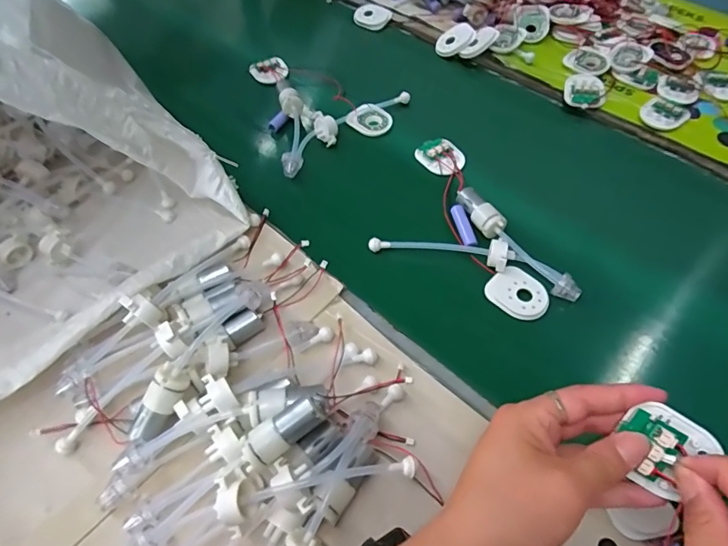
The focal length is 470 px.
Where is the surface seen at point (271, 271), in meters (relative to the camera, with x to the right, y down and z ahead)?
(-0.092, -0.002, 0.471)

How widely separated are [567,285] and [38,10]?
20.99 inches

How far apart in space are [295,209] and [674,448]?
427 mm

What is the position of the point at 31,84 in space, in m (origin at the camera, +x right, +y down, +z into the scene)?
(-0.240, -0.137, 0.346)

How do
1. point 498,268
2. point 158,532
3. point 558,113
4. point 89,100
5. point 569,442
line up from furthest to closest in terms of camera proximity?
point 558,113
point 498,268
point 89,100
point 158,532
point 569,442

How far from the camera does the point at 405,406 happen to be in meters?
0.388

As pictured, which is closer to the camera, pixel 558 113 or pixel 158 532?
pixel 158 532

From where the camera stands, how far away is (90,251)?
0.509m

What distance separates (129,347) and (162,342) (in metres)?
0.073

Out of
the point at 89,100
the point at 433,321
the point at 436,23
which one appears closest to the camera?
the point at 89,100

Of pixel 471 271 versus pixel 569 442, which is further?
pixel 471 271

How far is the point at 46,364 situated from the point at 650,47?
81.1 cm

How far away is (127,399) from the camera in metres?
0.405

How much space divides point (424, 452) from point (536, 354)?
18.6cm

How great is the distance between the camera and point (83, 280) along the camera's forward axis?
48.6 centimetres

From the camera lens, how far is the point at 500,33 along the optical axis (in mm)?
684

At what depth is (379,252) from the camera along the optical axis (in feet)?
1.633

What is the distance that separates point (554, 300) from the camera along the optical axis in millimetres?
454

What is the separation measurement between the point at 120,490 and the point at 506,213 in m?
0.559

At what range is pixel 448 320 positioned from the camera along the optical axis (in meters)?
0.511

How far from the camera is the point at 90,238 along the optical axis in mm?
523

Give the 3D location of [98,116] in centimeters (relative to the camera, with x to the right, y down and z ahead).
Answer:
(-21.8, -12.9, 39.3)

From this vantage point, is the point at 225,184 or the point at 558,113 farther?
the point at 558,113
